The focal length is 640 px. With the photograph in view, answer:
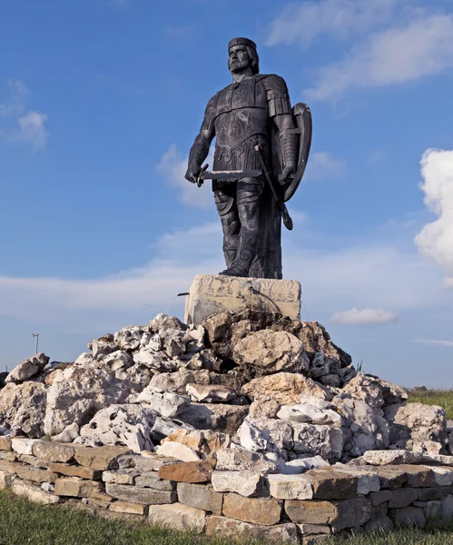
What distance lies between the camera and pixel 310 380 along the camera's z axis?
6074 millimetres

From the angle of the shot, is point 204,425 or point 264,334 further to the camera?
point 264,334

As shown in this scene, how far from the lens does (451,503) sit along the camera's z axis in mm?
5195

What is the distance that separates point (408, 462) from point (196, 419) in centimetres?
178

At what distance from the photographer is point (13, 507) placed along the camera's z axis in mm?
4535

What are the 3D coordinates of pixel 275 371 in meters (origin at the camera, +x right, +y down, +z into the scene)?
(0.49, 0.98, 6.37)

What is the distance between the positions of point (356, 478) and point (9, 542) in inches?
85.5

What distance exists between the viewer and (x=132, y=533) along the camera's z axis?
395 cm

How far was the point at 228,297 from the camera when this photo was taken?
7293 millimetres

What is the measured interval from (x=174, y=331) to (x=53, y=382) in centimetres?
131

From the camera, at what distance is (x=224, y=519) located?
3938 millimetres

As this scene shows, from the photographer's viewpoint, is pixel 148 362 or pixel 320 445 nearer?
pixel 320 445

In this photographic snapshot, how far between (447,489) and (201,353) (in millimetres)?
2606

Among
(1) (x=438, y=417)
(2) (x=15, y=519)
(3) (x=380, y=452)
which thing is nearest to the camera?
(2) (x=15, y=519)

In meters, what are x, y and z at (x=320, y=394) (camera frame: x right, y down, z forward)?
(0.86, 1.13, 5.93)

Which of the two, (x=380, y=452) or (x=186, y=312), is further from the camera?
(x=186, y=312)

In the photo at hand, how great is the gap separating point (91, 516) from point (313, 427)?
6.02 ft

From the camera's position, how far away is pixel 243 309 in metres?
7.29

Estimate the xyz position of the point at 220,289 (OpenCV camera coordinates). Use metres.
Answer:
(-0.07, 0.19, 7.30)

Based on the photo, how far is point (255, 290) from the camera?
7387 millimetres

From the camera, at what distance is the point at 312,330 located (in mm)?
7230

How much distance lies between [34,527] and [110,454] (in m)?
0.68

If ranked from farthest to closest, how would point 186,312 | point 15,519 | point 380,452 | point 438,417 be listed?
point 186,312 → point 438,417 → point 380,452 → point 15,519
